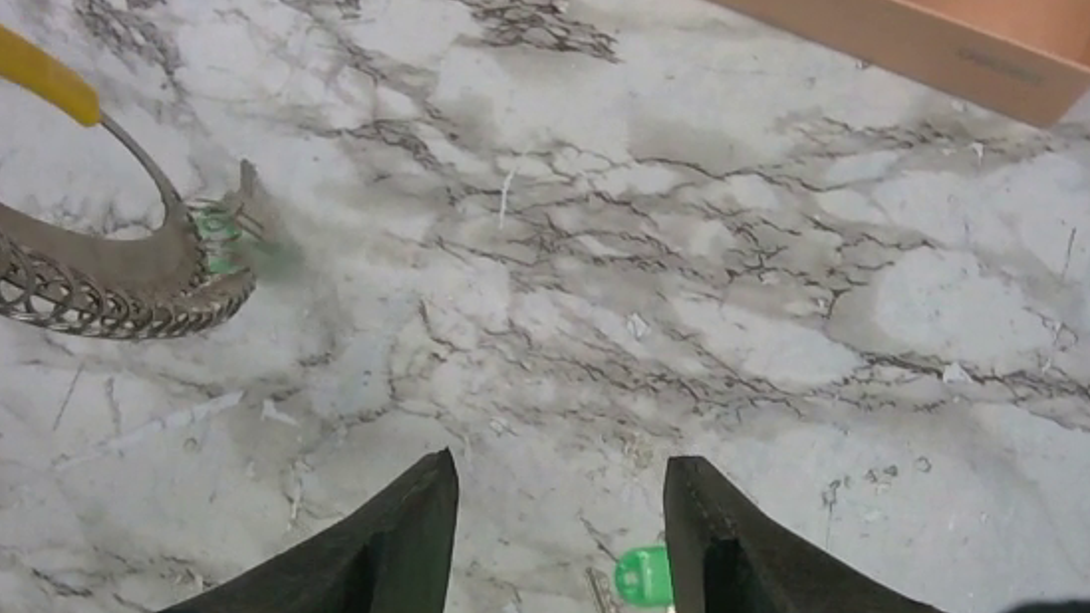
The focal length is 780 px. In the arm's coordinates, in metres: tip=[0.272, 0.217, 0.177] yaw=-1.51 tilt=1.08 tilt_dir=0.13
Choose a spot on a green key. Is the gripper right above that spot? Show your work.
Green key: pixel (642, 572)
Spot straight below the gripper: (631, 499)
Error right in the picture: about 0.004 m
Error up in the picture: about -0.028 m
Picture right, in the arm's axes = (cos(yaw), sin(yaw)) = (cos(-1.51), sin(-1.51)) = (0.061, -0.998)
Picture up, in the arm's axes = (-sin(yaw), cos(yaw)) = (0.998, 0.061)
Move = error right * picture right + error up * picture up = 0.004 * (0.061, -0.998) + (-0.028) * (0.998, 0.061) = (-0.028, -0.006) m
New position = tip + move = (0.272, 0.217) + (-0.028, -0.006) = (0.244, 0.211) m
Distance to move = sqrt((-0.028)^2 + (-0.006)^2) = 0.029 m
Lined up (within 0.02 m)? 0.029 >= 0.02, so no
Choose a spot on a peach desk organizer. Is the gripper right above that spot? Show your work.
Peach desk organizer: pixel (1003, 0)
Spot straight below the gripper: (631, 499)
Error right in the picture: about 0.157 m
Error up in the picture: about 0.196 m
Picture right, in the arm's axes = (cos(yaw), sin(yaw)) = (cos(-1.51), sin(-1.51)) = (0.061, -0.998)
Picture up, in the arm's axes = (-sin(yaw), cos(yaw)) = (0.998, 0.061)
Move = error right * picture right + error up * picture up = 0.157 * (0.061, -0.998) + 0.196 * (0.998, 0.061) = (0.205, -0.145) m
New position = tip + move = (0.272, 0.217) + (0.205, -0.145) = (0.477, 0.072) m
Distance to move = sqrt(0.205^2 + (-0.145)^2) = 0.251 m
Lined up (within 0.02 m)? 0.251 >= 0.02, so no
